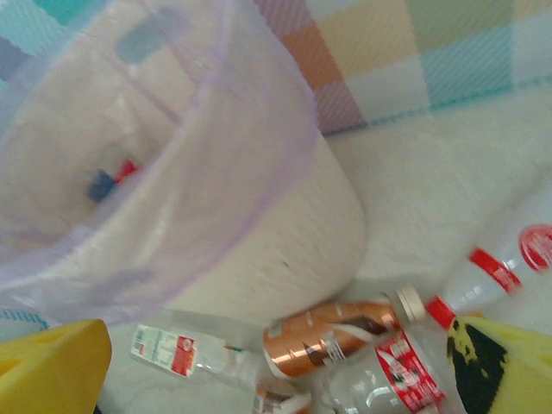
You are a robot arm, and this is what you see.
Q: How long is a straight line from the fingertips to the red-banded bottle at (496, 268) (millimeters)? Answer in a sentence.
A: The distance separating the red-banded bottle at (496, 268) from the fingertips is 273mm.
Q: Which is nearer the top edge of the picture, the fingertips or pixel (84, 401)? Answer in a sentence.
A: The fingertips are nearer the top of the picture than pixel (84, 401).
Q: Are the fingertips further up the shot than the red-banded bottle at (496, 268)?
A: No.
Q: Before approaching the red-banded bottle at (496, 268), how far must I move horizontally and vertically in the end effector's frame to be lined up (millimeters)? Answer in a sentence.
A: In the gripper's own frame, pointing the fingers straight at the red-banded bottle at (496, 268) calls for a shift of 190mm right and 101mm down.
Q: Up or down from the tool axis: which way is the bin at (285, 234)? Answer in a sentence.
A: In the gripper's own frame, pointing straight at the bin at (285, 234) requires the gripper to move down.
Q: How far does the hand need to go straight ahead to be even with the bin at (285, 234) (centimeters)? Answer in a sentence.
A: In the gripper's forward direction, the gap from the tips to the bin at (285, 234) measures 14.0cm.
